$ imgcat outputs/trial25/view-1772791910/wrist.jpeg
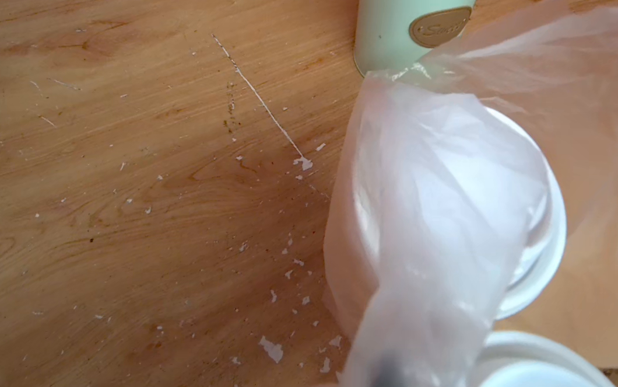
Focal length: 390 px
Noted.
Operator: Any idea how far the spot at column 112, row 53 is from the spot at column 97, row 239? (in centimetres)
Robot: 17.8
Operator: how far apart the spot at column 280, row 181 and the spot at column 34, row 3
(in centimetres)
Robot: 32.0
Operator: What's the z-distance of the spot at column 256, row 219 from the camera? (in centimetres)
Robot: 33.4
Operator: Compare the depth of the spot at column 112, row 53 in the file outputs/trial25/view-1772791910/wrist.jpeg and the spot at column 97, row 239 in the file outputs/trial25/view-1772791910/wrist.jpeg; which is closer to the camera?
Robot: spot at column 97, row 239 in the file outputs/trial25/view-1772791910/wrist.jpeg
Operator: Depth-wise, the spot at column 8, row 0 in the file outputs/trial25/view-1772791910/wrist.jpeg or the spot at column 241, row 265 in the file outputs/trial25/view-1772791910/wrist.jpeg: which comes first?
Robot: spot at column 241, row 265 in the file outputs/trial25/view-1772791910/wrist.jpeg
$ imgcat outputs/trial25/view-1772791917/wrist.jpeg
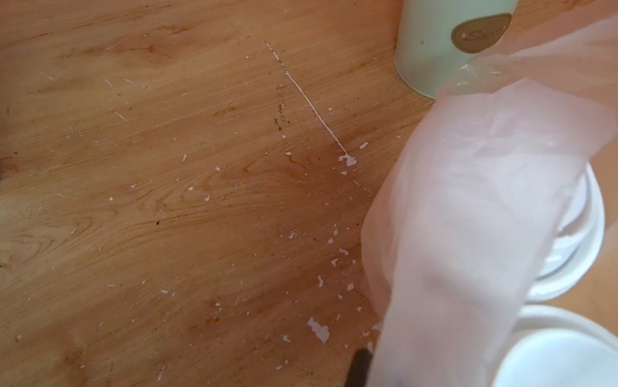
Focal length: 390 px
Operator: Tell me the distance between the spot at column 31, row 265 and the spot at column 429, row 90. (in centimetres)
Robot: 36.7
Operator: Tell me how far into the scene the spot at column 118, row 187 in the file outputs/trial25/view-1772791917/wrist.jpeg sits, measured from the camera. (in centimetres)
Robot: 37.0
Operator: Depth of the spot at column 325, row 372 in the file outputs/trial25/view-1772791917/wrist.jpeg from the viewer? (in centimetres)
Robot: 29.8
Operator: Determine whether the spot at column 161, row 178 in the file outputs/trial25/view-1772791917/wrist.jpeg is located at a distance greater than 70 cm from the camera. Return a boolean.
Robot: False
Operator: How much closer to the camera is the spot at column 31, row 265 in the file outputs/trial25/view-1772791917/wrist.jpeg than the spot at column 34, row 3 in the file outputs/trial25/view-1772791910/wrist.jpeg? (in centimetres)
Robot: 8.9
